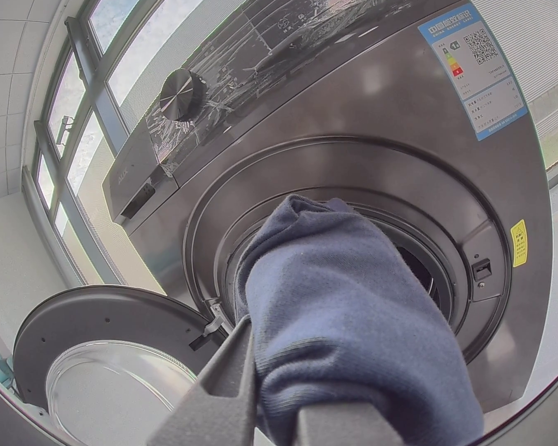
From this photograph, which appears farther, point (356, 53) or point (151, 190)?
point (151, 190)

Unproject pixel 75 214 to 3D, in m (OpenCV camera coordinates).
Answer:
(-2.332, -0.040, 1.845)

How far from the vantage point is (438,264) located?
0.644 ft

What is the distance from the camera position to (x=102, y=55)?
101.6 centimetres

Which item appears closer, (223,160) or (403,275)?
(403,275)

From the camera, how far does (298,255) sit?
7.9 centimetres

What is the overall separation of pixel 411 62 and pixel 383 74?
2.7 centimetres

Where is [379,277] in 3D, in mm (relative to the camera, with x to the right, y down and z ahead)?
(39, 22, 79)

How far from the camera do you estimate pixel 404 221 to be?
0.195 meters

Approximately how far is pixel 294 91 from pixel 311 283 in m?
0.168

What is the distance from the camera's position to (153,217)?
0.994 feet

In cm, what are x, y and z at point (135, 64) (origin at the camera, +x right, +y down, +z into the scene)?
(-95.1, -103.8, 101.0)

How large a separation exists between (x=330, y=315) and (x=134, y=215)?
371mm

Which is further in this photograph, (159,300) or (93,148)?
(93,148)

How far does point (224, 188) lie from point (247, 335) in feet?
0.628

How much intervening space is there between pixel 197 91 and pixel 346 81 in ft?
0.489

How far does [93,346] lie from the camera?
0.777 ft

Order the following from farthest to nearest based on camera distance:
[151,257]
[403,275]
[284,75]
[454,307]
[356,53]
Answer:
[151,257], [454,307], [284,75], [356,53], [403,275]

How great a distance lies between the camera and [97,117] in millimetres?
1094

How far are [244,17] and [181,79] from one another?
0.093 meters

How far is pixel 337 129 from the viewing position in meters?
0.176

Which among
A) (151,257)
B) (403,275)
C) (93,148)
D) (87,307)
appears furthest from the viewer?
(93,148)

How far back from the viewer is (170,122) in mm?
220
